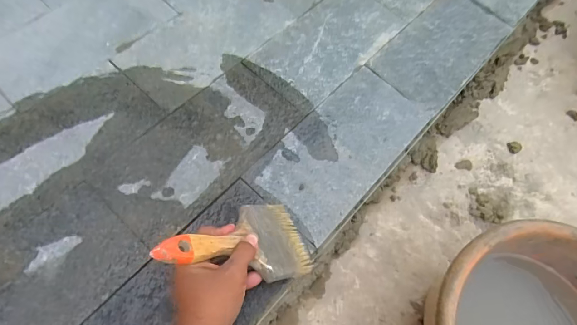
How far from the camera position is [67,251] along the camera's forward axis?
45.5 cm

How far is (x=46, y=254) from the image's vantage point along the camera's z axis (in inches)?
17.79

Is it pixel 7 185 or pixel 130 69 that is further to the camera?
pixel 130 69

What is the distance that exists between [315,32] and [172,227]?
0.422 m

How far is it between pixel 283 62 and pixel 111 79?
281 mm

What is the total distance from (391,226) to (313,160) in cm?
16.9

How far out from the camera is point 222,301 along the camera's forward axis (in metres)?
0.336

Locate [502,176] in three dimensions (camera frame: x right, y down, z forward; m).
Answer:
(0.390, 0.026, 0.645)

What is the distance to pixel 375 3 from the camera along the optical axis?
701 millimetres

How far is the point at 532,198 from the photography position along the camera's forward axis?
62.9 centimetres

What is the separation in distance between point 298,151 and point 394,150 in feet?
0.511

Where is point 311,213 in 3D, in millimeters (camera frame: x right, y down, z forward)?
(34, 73, 509)

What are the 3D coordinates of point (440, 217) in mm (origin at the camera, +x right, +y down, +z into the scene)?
(255, 92, 595)

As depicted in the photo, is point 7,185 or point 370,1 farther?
point 370,1

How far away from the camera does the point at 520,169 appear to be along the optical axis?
2.161 feet

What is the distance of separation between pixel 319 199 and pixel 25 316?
39.4cm

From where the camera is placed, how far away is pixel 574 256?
0.431m

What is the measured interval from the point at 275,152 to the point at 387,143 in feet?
0.594

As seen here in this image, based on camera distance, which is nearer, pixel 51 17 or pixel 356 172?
pixel 356 172

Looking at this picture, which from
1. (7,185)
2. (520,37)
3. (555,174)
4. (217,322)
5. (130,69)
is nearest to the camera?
(217,322)

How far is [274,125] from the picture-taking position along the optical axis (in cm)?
55.8

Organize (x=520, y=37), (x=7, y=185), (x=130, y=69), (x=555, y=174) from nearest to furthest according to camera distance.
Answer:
(x=7, y=185), (x=130, y=69), (x=555, y=174), (x=520, y=37)

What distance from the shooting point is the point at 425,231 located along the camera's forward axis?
0.576 m
